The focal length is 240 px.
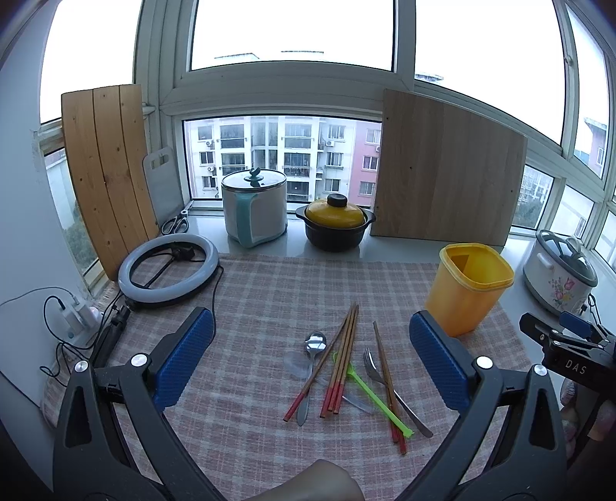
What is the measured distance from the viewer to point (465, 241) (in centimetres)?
66.3

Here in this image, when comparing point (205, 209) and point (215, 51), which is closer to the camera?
point (215, 51)

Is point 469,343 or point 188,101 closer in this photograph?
point 469,343

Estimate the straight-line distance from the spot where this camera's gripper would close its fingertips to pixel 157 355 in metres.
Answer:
0.084

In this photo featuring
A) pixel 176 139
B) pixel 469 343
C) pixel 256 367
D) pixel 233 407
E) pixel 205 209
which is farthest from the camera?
pixel 205 209

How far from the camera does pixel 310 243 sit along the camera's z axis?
615mm

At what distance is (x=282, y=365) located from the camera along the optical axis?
32.3 centimetres

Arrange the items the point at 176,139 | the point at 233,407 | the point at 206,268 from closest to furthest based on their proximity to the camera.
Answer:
1. the point at 233,407
2. the point at 206,268
3. the point at 176,139

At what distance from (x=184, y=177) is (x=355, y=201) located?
58.4 cm

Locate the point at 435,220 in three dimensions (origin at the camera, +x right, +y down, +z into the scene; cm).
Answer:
(38.0, -6.9, 63.9)

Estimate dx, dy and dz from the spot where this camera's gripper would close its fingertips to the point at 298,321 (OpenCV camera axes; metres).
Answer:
(-0.017, 0.101, 0.268)

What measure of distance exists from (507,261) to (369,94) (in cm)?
67.8

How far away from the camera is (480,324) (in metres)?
0.380

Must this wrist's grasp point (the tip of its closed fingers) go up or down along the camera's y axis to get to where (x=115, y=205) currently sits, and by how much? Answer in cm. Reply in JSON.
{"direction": "up", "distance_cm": 12.3}

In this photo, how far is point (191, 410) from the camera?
0.239 metres

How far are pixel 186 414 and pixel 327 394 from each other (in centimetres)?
20.0

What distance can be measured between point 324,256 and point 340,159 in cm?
32.5

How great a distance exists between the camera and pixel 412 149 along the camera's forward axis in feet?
1.822

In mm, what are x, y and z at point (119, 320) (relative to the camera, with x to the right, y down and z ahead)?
(-347, 142, 317)

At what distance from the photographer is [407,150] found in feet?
1.833

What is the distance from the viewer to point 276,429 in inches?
9.31

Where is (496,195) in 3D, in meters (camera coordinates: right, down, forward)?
(0.619, -0.160, 0.587)

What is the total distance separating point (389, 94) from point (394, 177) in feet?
0.739

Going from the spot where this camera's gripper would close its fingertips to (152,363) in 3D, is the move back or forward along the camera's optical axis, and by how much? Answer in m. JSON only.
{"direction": "back", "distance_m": 0.067}

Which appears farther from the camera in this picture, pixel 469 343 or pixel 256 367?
pixel 469 343

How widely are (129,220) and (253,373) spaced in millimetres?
477

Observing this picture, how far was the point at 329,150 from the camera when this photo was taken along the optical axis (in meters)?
0.689
